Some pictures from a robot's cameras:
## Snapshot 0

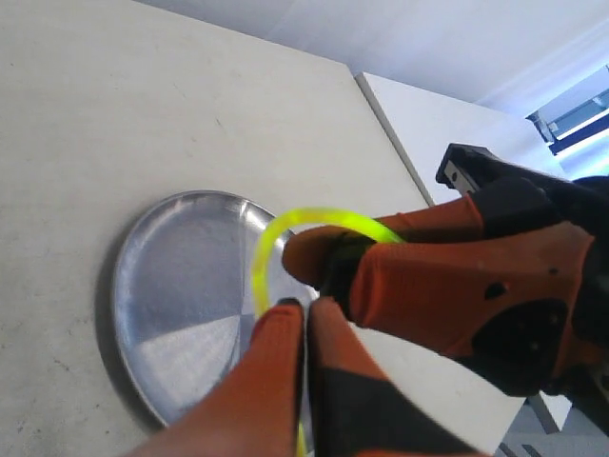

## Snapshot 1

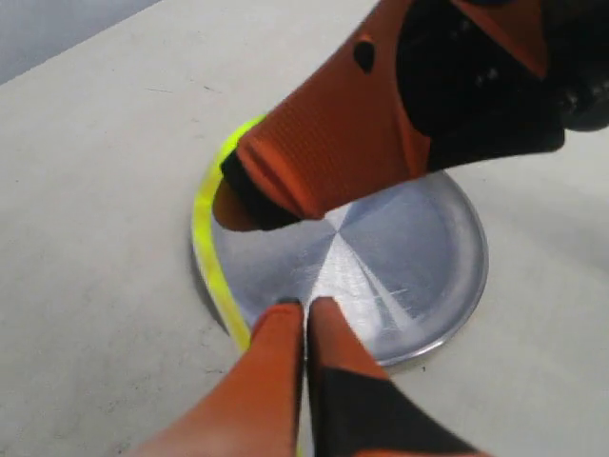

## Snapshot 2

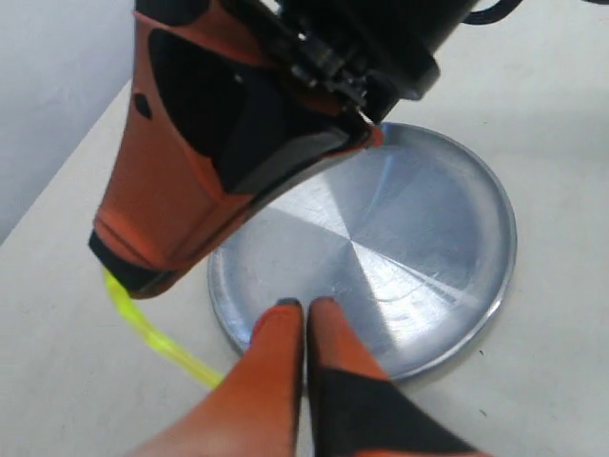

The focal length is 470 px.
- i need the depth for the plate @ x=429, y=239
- About 40.0 cm
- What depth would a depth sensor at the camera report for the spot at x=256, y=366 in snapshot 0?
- About 8.3 cm
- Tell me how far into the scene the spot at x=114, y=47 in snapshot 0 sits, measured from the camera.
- About 54.3 cm
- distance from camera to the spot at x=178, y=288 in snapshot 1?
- About 39.1 cm
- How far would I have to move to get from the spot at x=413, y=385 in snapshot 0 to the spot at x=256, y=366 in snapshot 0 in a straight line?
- About 56.8 cm
